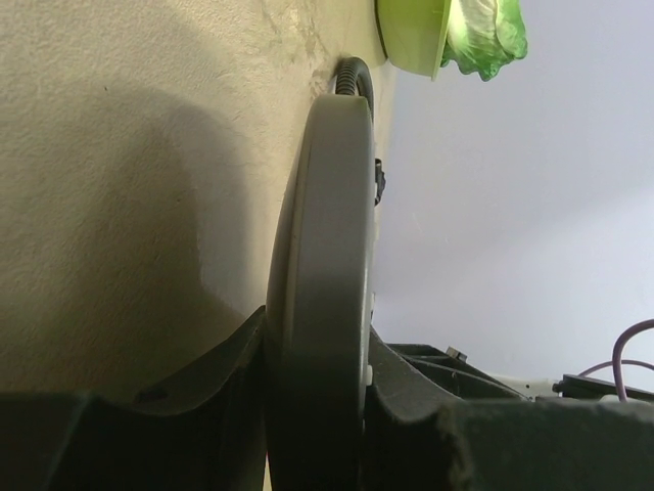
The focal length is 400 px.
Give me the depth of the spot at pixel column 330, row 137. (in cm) 8.7 centimetres
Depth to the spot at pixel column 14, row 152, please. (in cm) 6.6 centimetres
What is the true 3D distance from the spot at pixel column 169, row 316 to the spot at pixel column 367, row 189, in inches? 2.9 inches
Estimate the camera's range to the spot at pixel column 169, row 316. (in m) 0.117 metres
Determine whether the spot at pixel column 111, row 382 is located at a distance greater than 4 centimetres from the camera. yes
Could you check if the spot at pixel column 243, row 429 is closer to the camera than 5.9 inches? yes
